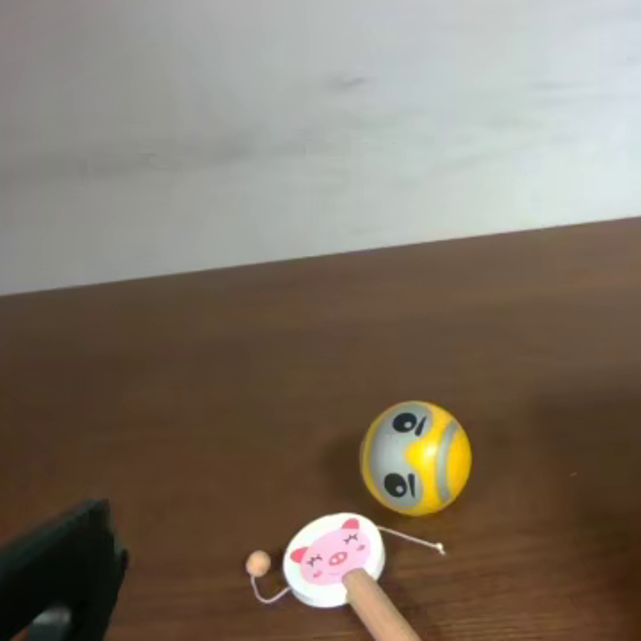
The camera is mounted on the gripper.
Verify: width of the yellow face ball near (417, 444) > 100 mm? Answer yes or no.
No
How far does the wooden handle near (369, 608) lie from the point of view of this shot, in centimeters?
25.5 cm
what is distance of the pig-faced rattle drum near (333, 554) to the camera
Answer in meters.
0.283 m
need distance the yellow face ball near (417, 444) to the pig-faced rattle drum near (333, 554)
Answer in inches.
2.7 in
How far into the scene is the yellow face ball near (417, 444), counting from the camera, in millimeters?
282 mm
